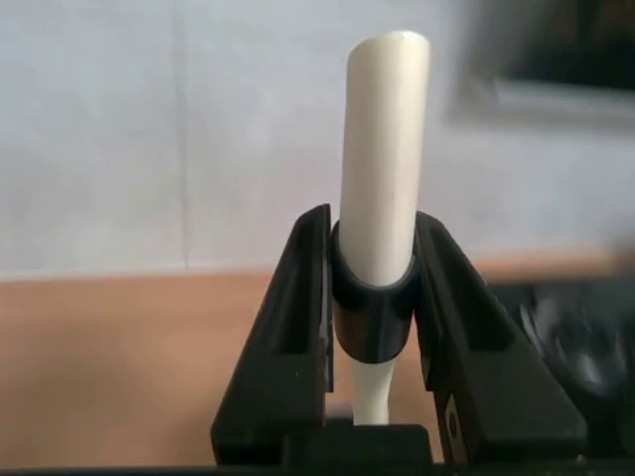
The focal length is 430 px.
Given the surface at 151,103 and the surface at 529,283, the farther one from the lens is the surface at 529,283.
Given the surface at 204,147 and the surface at 576,212, the farther one from the lens is the surface at 576,212.
Given the surface at 91,144 and the surface at 561,336, the farther one from the lens is the surface at 561,336.
